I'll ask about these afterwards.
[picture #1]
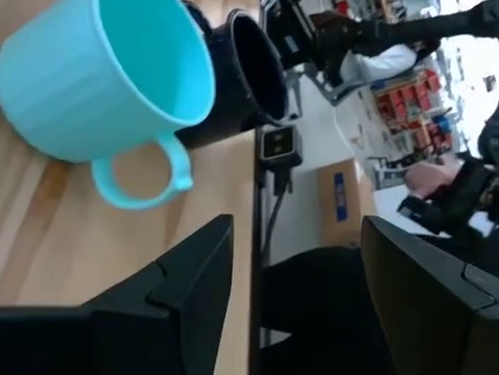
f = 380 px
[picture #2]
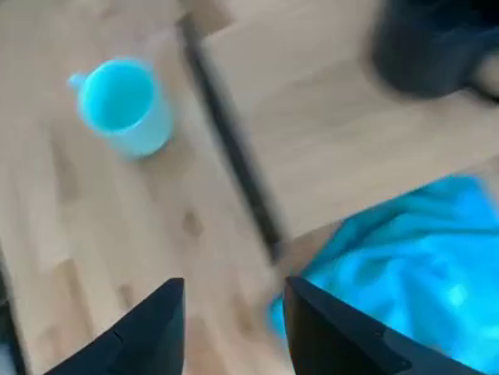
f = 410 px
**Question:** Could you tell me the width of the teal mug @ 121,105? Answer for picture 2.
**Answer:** Approx. 3.6 inches.

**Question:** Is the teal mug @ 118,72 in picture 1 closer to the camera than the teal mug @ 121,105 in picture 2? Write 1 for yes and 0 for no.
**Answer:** 1

